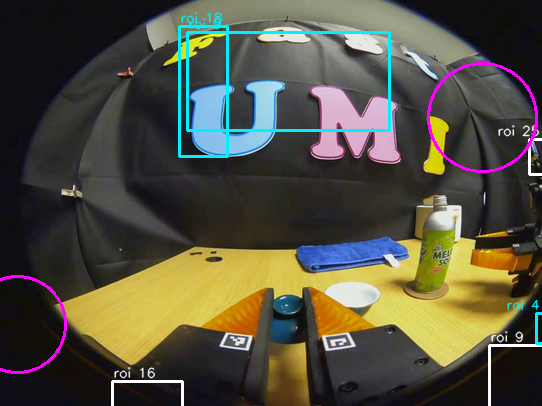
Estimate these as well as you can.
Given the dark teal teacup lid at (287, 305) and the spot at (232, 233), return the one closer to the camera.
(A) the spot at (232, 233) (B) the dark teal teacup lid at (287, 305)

B

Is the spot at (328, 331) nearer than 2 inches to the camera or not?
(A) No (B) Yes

A

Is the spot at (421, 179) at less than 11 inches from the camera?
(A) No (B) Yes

A

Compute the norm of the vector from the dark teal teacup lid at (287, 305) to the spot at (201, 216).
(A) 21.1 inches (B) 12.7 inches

A

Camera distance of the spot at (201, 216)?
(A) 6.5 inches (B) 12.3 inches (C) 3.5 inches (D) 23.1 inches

D

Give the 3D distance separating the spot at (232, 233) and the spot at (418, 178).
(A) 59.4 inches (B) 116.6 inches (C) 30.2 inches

C

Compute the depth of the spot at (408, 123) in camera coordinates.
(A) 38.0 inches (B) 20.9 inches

B

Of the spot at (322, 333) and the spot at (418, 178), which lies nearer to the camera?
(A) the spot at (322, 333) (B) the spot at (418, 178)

A

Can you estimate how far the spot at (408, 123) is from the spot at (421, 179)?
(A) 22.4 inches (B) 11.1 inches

B

